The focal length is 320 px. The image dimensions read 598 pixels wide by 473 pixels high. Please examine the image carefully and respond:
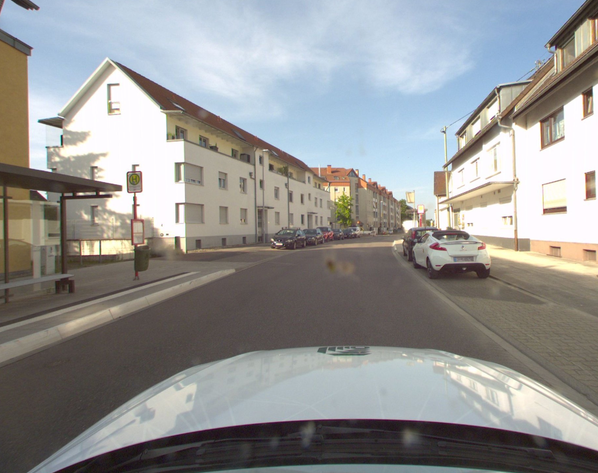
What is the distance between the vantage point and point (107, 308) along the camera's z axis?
20.8 ft

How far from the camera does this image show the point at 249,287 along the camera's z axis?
852 centimetres

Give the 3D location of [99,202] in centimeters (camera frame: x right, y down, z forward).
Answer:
(-1361, -235, 2413)

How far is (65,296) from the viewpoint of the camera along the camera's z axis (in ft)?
26.1

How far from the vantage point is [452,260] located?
27.2ft

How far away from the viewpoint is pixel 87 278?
10.7m

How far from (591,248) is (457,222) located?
15418 mm

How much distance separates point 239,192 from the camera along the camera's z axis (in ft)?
94.8

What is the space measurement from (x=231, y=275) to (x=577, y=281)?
9.71 metres

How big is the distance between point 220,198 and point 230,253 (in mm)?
8173

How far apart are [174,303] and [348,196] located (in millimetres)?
68444

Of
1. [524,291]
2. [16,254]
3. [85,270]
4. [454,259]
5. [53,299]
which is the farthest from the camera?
[85,270]

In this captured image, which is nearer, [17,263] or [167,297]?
[167,297]

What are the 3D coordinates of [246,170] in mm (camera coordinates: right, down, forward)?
(-4645, -5997, 29946)

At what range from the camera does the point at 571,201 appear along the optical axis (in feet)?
34.3

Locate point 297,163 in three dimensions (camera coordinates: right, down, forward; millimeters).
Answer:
(58, -10953, 48710)

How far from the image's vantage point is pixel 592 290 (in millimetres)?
6193

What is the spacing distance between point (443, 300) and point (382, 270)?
460cm

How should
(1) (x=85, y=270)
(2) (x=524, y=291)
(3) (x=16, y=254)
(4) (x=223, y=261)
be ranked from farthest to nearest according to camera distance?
(4) (x=223, y=261), (1) (x=85, y=270), (3) (x=16, y=254), (2) (x=524, y=291)

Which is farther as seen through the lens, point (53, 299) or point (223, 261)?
point (223, 261)

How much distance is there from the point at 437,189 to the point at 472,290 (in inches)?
1682

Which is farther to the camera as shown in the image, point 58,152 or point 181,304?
point 58,152

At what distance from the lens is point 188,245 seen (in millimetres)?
23104
